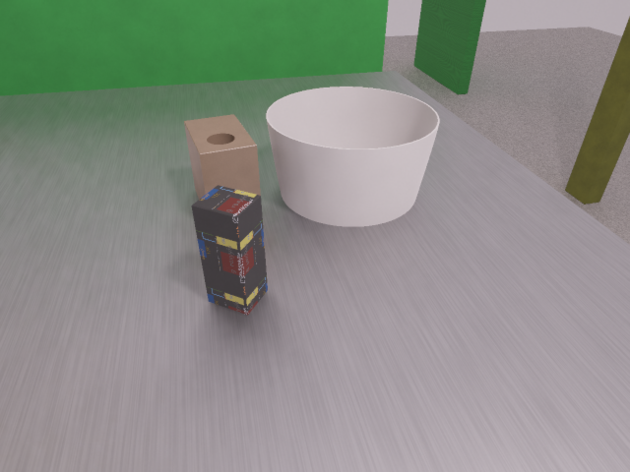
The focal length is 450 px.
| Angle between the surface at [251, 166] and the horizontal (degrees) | 90 |
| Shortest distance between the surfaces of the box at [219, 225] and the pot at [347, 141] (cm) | 9 |
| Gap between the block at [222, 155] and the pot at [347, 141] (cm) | 2 |
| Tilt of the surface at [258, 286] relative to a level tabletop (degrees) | 90 |
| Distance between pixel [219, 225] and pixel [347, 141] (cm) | 28 |
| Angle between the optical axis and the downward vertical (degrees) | 55 |
